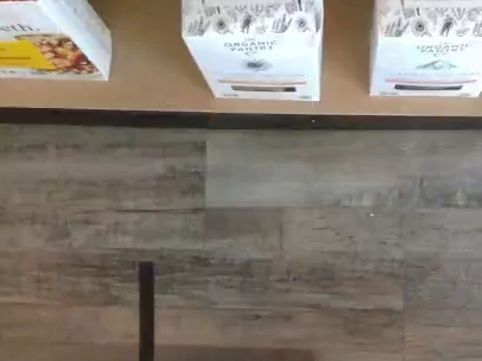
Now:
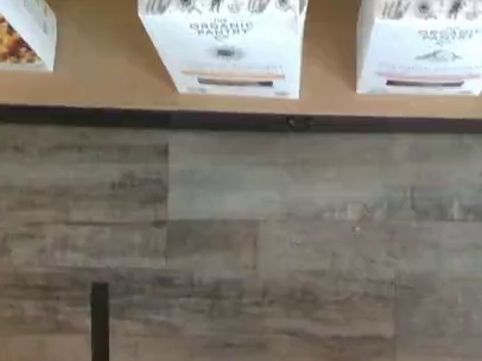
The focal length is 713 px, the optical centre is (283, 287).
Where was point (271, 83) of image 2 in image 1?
[294, 89]
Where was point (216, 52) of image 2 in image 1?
[247, 65]
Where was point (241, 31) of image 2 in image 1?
[267, 48]
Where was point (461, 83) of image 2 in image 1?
[460, 87]
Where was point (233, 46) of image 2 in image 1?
[261, 60]
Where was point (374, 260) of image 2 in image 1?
[386, 242]
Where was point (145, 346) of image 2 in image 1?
[185, 317]
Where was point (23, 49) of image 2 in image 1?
[84, 62]
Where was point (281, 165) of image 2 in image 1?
[305, 159]
